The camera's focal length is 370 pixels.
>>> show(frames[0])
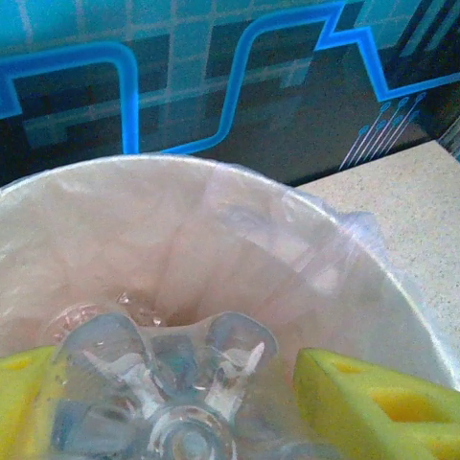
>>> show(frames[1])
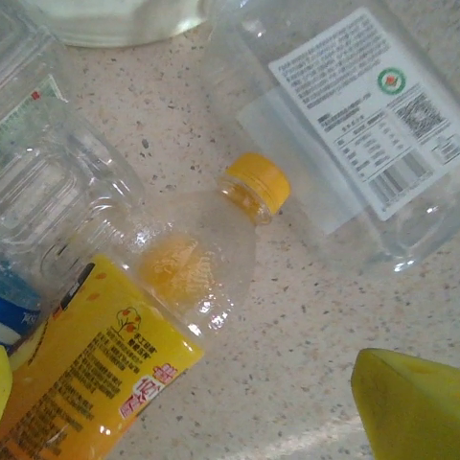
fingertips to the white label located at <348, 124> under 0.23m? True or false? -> true
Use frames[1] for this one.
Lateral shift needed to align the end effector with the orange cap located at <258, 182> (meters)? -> It's 0.033m to the right.
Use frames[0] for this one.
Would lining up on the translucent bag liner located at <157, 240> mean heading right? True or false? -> false
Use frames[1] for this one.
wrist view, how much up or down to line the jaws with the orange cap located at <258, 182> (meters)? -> Shift 0.017m up to line up.
